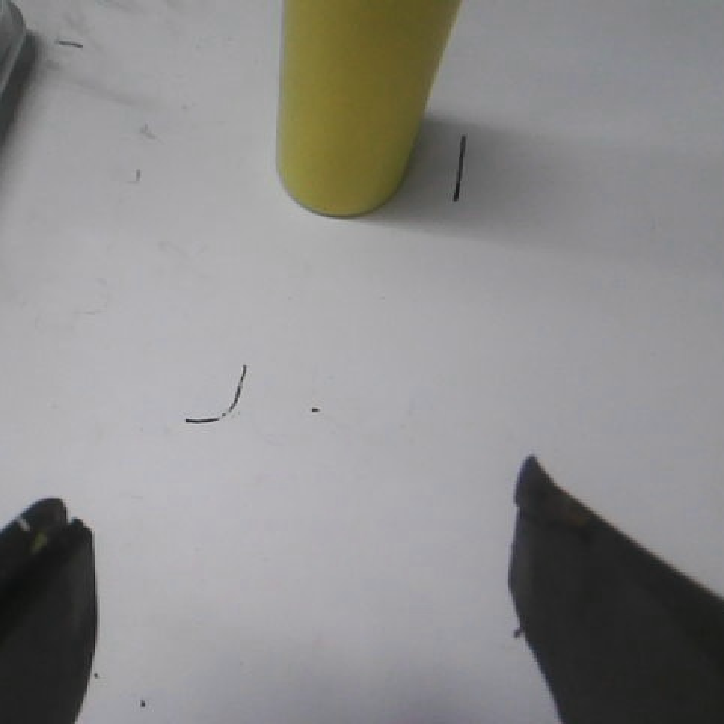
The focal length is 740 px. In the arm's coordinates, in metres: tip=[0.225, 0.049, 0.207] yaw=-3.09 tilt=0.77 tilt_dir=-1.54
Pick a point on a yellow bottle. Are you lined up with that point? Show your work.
Yellow bottle: at (359, 59)
Going straight down, the gripper lands at: (293, 622)
Error right in the image ≈ 0.025 m
Error up in the image ≈ 0.173 m
Image right, in the arm's axes = (cos(yaw), sin(yaw)) = (cos(-3.09), sin(-3.09)) = (-0.999, -0.052)
Image up, in the arm's axes = (-sin(yaw), cos(yaw)) = (0.052, -0.999)
Move = error right * image right + error up * image up = 0.025 * (-0.999, -0.052) + 0.173 * (0.052, -0.999) = (-0.016, -0.174) m
Goal = tip + move = (0.225, 0.049) + (-0.016, -0.174) = (0.209, -0.125) m
Distance to move = sqrt((-0.016)^2 + (-0.174)^2) = 0.175 m
Lined up (within 0.02 m)? 0.175 >= 0.02, so no
